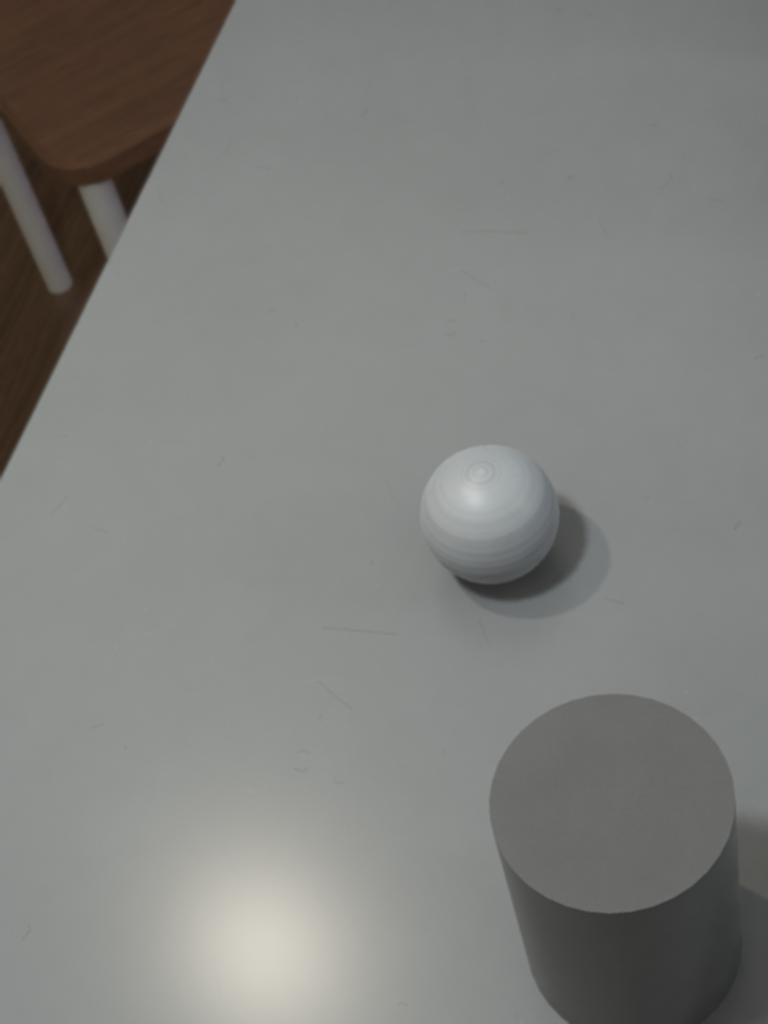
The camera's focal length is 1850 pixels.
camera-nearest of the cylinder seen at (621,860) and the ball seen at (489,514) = cylinder
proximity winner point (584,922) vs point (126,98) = point (584,922)
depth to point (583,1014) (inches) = 18.8
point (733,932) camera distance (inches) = 18.4
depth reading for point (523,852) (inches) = 17.1
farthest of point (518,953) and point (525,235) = point (525,235)
